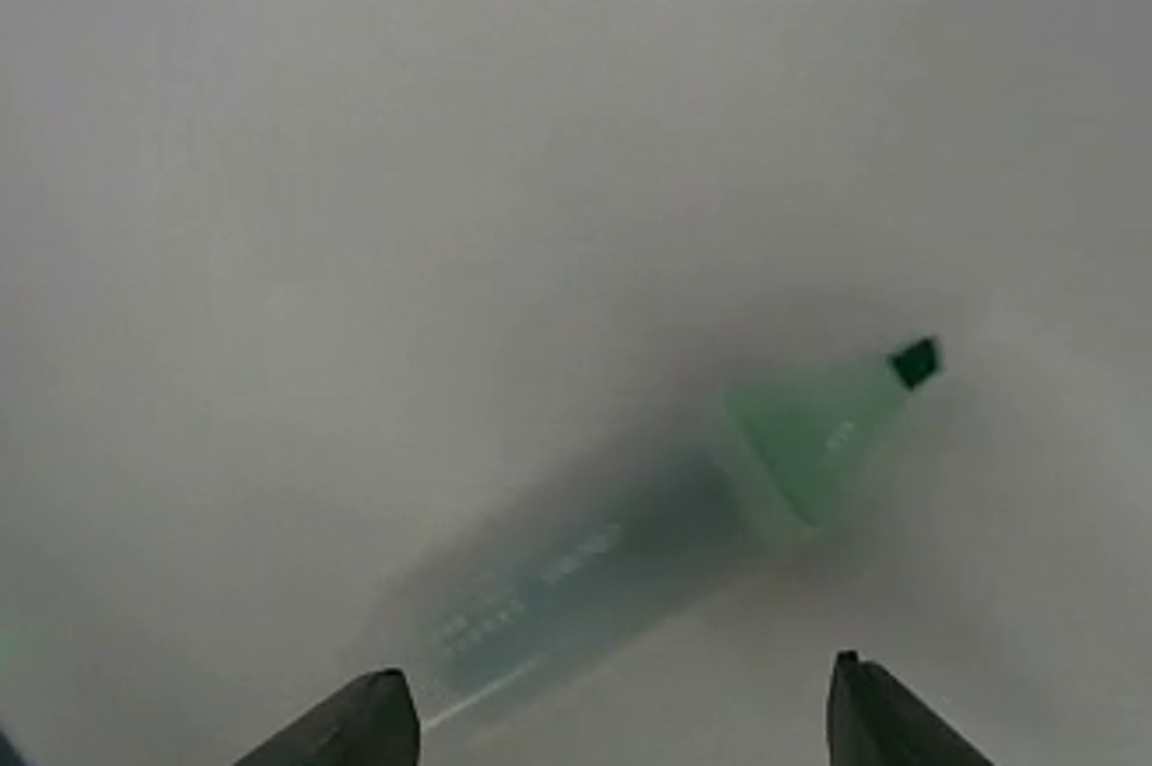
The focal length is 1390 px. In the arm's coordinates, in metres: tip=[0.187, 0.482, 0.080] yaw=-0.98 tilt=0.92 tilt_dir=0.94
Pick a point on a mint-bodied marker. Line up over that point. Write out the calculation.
Mint-bodied marker: at (526, 610)
Spot straight below the gripper: (771, 645)
Gap right in the image: about -0.038 m
Gap up in the image: about 0.004 m
Image right, in the arm's axes = (cos(yaw), sin(yaw)) = (cos(-0.98), sin(-0.98)) = (0.557, -0.830)
Image up, in the arm's axes = (-sin(yaw), cos(yaw)) = (0.830, 0.557)
Move = gap right * image right + gap up * image up = -0.038 * (0.557, -0.830) + 0.004 * (0.830, 0.557) = (-0.018, 0.034) m
New position = tip + move = (0.187, 0.482) + (-0.018, 0.034) = (0.169, 0.516) m
Length of the move = sqrt((-0.018)^2 + 0.034^2) = 0.038 m
Already lined up (within 0.02 m)? 0.038 >= 0.02, so no
